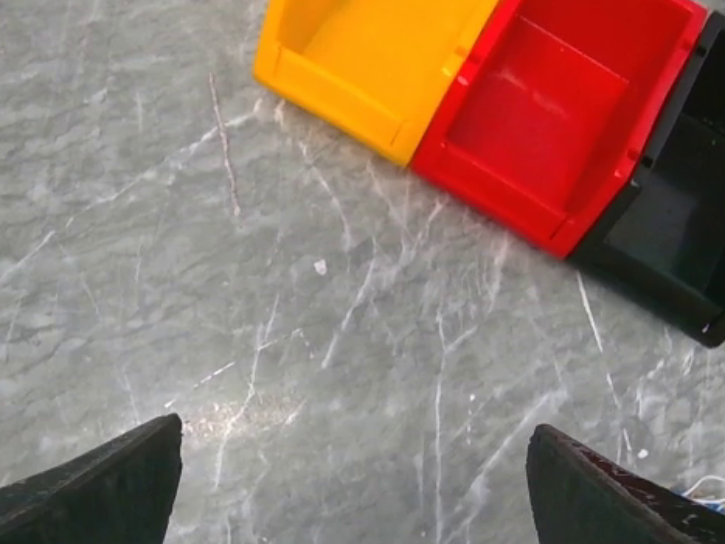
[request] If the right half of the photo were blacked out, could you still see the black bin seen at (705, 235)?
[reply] no
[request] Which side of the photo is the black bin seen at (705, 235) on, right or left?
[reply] right
